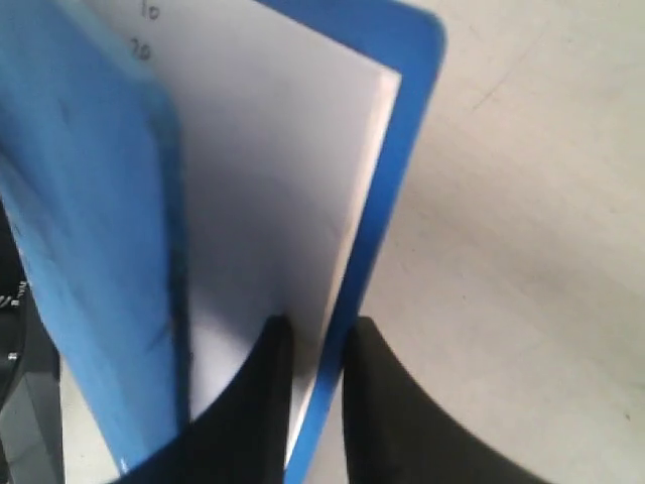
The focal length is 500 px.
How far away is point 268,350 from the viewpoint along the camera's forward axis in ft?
0.322

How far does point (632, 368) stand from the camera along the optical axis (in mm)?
107

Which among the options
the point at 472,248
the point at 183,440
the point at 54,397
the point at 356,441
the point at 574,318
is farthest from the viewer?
the point at 54,397

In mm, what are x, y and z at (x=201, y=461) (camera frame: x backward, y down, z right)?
(-64, 31, -15)

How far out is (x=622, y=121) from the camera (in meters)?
0.120

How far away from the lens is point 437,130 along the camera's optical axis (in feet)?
0.541

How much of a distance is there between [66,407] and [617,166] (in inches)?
17.75

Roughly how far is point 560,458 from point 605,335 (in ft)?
0.098

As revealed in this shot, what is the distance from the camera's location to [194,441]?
0.070 meters

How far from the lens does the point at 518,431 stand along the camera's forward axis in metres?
0.123

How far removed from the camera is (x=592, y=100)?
0.415 feet

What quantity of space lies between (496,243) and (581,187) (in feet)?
0.085

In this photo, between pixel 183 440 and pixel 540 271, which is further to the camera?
pixel 540 271

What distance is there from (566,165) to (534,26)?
1.77 inches

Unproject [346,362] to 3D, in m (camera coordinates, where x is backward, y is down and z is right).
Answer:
(-0.103, 0.029, 0.005)

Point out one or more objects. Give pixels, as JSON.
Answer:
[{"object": "blue cover", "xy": [388, 202]}]

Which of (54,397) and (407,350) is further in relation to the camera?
(54,397)

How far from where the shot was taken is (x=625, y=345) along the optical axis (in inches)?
4.28
